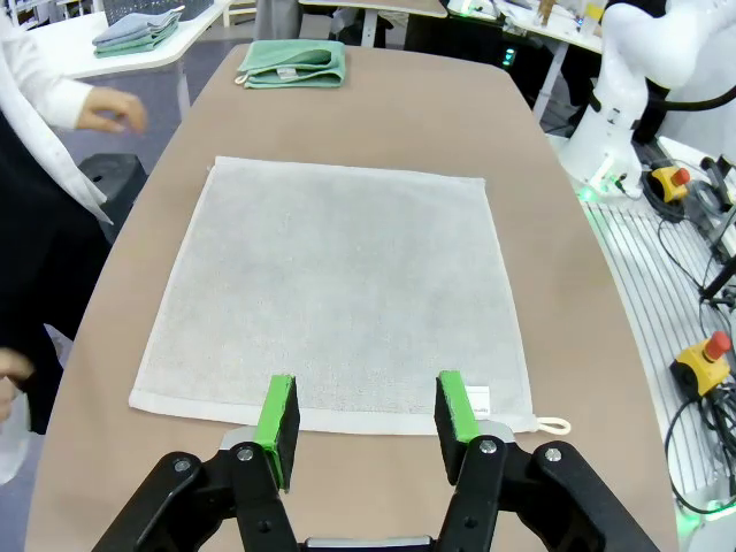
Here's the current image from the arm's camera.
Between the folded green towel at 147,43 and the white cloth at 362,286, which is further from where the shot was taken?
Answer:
folded green towel
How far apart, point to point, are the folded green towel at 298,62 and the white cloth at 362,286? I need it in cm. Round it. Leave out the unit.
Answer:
47
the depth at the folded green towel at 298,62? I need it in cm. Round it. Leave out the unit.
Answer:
65
